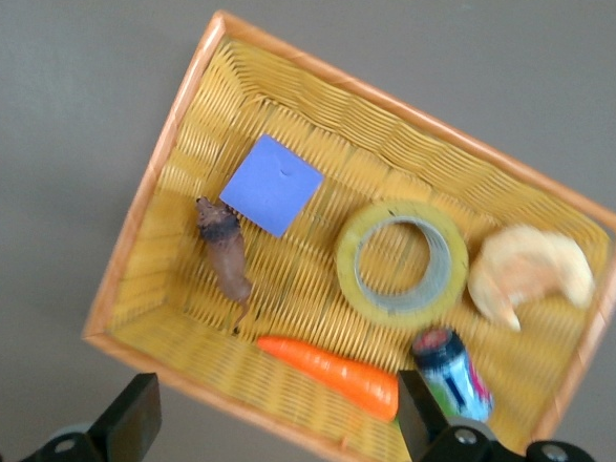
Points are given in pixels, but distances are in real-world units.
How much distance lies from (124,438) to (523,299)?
1.134 ft

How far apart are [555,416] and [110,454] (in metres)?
0.368

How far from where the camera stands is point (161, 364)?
13.15 inches

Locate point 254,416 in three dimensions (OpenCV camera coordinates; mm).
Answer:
(-45, 155, 338)

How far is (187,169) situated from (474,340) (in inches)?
12.29

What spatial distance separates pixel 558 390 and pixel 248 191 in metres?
0.314

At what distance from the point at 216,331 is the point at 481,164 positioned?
10.93 inches

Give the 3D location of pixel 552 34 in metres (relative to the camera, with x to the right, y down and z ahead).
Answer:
(0.232, -0.187, 0.381)

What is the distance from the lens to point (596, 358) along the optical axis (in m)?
0.406

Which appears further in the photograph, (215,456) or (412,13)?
(215,456)

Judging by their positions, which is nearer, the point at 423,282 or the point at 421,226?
the point at 421,226

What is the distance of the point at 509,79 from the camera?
15.11 inches

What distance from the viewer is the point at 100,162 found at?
1.253 ft

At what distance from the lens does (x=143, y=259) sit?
339 millimetres

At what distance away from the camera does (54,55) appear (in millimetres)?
374

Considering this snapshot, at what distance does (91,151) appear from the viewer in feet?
1.250

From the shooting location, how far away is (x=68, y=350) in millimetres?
394

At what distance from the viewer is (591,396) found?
0.409 m

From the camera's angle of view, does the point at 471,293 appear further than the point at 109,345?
Yes

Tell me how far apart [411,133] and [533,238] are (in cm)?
13.9

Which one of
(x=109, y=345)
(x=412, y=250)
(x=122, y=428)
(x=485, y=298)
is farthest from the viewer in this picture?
(x=412, y=250)

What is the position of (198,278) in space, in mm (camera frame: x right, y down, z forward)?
(-102, 45, 382)

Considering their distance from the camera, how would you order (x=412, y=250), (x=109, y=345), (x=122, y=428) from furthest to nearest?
(x=412, y=250) > (x=109, y=345) > (x=122, y=428)
